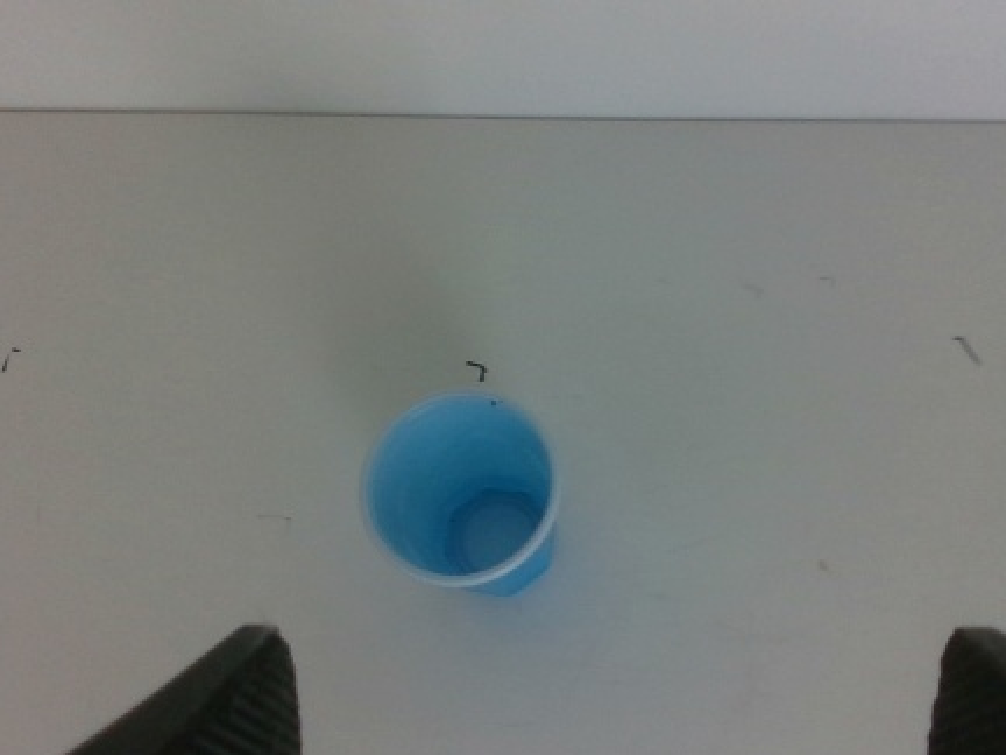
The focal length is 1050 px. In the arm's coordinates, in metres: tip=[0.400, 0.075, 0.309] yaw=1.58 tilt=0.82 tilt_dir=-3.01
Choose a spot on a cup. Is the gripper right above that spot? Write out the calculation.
Cup: pixel (457, 478)
Spot straight below the gripper: below the image
Gap right in the image ≈ -0.082 m
Gap up in the image ≈ 0.145 m
Image right, in the arm's axes = (cos(yaw), sin(yaw)) = (cos(1.58), sin(1.58)) = (-0.009, 1.000)
Image up, in the arm's axes = (-sin(yaw), cos(yaw)) = (-1.000, -0.009)
Move = gap right × image right + gap up × image up = -0.082 × (-0.009, 1.000) + 0.145 × (-1.000, -0.009) = (-0.144, -0.083) m
New position = tip + move = (0.400, 0.075) + (-0.144, -0.083) = (0.256, -0.008) m
Length of the move = √((-0.144)² + (-0.083)²) = 0.166 m
Lined up (within 0.02 m)? 0.166 ≥ 0.02, so no
